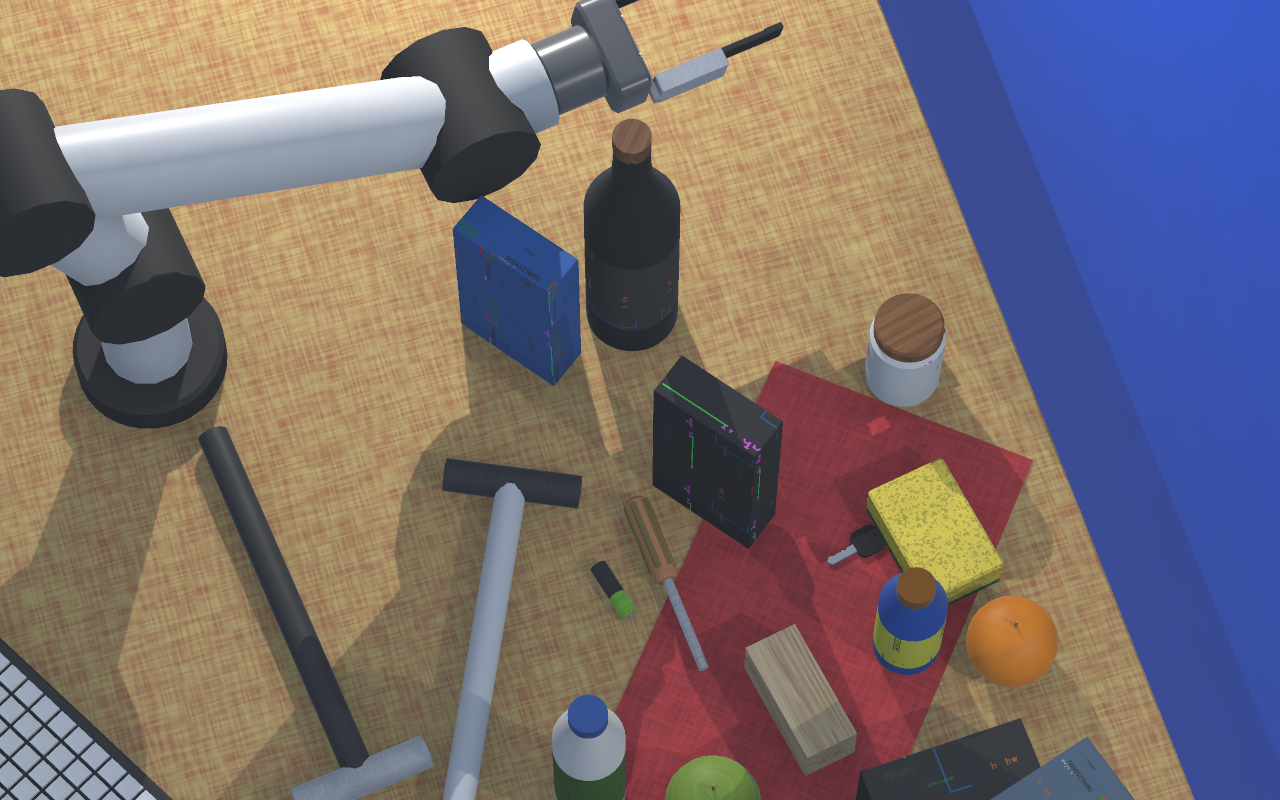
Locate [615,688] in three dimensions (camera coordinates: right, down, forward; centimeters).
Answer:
(-1.9, 22.8, 304.9)

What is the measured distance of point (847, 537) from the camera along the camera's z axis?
122.12 inches

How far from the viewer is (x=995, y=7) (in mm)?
3647

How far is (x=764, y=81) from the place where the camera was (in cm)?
327.7

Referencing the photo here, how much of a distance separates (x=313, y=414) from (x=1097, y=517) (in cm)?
99.2

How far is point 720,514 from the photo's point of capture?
10.087 feet

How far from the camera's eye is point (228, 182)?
9.470 ft

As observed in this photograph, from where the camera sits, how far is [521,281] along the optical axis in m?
3.02

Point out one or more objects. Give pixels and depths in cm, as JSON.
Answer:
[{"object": "bottle", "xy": [910, 622], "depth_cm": 296.7}, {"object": "hammer", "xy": [306, 645], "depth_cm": 303.7}]

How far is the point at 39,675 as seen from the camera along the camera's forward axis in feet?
9.97

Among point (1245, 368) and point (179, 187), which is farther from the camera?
point (1245, 368)

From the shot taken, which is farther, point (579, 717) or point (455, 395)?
point (455, 395)

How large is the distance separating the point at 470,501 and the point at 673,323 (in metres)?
0.23

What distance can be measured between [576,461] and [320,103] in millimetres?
391

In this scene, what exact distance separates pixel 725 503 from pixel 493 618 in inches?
8.07

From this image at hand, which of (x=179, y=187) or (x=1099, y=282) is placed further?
(x=1099, y=282)

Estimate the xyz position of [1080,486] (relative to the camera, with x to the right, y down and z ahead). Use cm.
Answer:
(44.1, 8.7, 385.5)

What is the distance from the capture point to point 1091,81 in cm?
338.9
